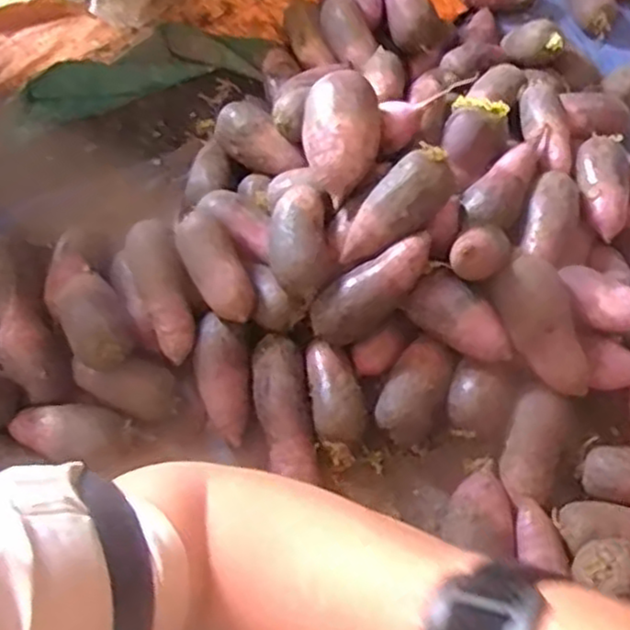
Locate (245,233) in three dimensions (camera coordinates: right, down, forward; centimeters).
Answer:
(-8.6, -10.1, 88.5)

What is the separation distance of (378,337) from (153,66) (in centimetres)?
60.1

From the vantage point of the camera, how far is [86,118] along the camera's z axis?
1126 mm

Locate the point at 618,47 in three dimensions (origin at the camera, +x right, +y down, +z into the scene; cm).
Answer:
(51.2, -45.1, 117.0)

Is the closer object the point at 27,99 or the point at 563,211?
the point at 563,211

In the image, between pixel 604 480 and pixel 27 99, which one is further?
pixel 27 99

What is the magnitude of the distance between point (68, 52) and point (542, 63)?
780mm

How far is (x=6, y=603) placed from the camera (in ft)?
0.704

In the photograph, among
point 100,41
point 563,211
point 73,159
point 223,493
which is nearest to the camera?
point 223,493

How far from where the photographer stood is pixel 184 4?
1219 millimetres

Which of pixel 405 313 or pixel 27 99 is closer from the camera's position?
pixel 405 313

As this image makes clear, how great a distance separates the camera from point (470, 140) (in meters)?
0.903

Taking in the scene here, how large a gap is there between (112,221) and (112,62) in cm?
31.7

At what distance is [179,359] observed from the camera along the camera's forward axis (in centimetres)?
86.4

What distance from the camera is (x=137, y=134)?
1107 millimetres

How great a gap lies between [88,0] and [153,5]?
11.8 cm

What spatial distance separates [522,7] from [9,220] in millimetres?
888

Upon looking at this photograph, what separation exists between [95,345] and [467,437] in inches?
17.49

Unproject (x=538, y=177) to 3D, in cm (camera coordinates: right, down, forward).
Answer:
(29.1, -17.9, 91.2)

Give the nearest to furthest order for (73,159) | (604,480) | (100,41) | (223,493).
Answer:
(223,493)
(604,480)
(73,159)
(100,41)

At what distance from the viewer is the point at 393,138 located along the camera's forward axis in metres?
0.914

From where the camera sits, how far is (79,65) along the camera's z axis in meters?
1.142

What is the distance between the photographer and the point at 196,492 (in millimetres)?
300
